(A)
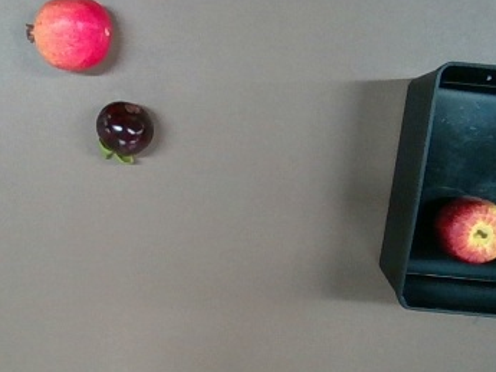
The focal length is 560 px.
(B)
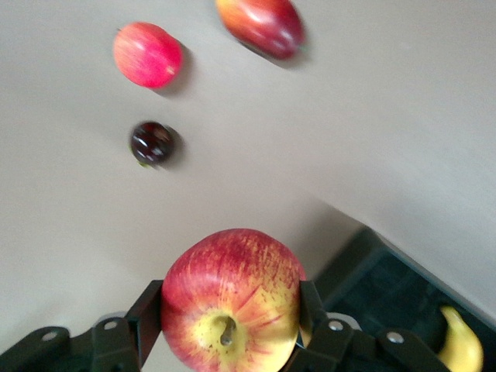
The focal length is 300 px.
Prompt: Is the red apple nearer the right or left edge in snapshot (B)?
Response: Left.

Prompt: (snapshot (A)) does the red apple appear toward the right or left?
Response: Right.

